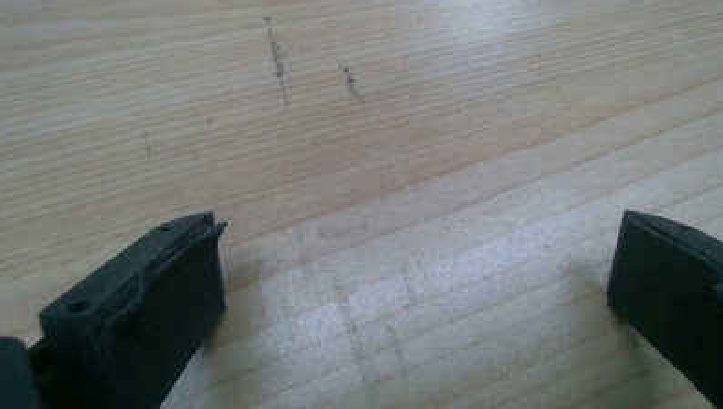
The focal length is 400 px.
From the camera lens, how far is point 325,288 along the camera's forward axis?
99 mm

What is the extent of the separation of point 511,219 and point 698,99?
0.08 metres

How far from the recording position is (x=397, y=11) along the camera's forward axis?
0.466 feet

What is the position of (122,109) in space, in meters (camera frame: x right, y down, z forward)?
(-0.075, -0.030, 0.126)

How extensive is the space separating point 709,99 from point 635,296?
88 mm

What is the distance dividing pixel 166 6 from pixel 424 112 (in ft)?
0.34

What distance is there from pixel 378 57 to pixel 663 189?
94 mm

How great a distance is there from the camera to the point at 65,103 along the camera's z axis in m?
0.13

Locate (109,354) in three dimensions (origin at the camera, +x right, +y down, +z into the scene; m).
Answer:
(-0.035, 0.021, 0.057)

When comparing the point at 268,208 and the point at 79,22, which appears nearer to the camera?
the point at 268,208

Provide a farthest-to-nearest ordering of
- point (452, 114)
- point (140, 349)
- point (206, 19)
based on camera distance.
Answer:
point (206, 19)
point (452, 114)
point (140, 349)

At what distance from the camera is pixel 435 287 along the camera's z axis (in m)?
0.10

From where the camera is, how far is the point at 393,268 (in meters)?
0.10

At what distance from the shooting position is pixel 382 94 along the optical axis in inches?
4.94

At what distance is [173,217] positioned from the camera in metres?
0.11

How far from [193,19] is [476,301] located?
13.4 centimetres

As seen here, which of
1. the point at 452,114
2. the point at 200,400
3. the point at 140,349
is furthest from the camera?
the point at 452,114

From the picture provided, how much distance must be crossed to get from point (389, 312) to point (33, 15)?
0.537 feet

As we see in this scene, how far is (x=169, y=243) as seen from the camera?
73 mm

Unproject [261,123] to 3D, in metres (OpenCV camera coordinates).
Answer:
(-0.030, -0.024, 0.121)

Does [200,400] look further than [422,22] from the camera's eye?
No

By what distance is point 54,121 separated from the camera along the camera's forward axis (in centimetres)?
12.4
